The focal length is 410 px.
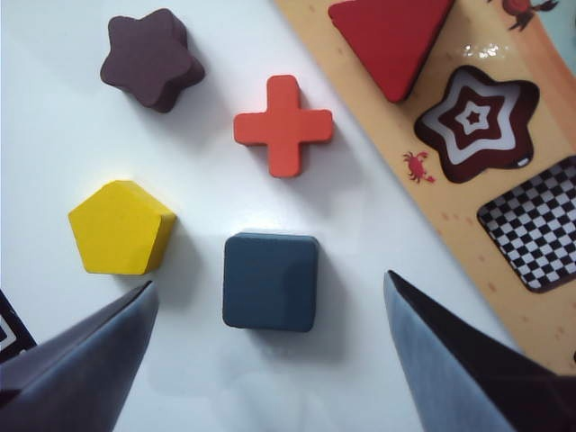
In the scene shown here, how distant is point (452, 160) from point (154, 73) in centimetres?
11.3

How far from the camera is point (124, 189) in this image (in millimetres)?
157

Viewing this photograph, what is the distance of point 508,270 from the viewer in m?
0.146

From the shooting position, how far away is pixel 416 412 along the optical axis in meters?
0.164

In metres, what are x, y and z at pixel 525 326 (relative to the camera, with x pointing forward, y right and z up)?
(0.148, 0.084, -0.040)

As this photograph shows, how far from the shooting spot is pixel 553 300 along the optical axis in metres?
0.144

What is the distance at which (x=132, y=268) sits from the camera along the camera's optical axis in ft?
0.523

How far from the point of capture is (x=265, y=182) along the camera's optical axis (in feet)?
0.539

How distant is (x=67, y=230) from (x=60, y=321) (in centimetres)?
4.1

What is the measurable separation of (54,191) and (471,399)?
0.572 feet

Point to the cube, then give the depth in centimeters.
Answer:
(271, 269), 15.2 centimeters

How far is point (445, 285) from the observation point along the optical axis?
0.516 ft

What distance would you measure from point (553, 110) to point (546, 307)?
0.068m

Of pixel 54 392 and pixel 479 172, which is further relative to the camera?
pixel 479 172

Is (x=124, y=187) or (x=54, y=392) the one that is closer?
(x=54, y=392)

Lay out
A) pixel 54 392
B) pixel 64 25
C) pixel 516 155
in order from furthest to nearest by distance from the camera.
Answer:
pixel 64 25, pixel 516 155, pixel 54 392

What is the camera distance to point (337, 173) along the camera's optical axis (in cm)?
16.0

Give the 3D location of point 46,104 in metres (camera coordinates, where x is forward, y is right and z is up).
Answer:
(0.172, -0.103, 0.046)
